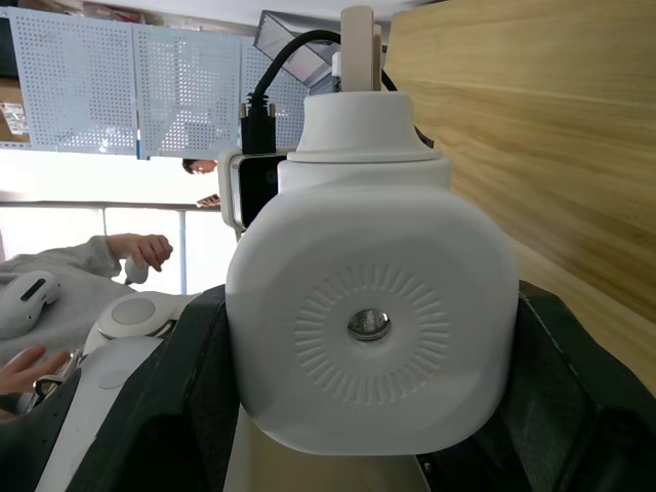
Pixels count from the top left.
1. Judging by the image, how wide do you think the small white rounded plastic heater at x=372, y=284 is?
0.055 m
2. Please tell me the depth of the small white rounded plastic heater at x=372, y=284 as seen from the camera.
0.075 m
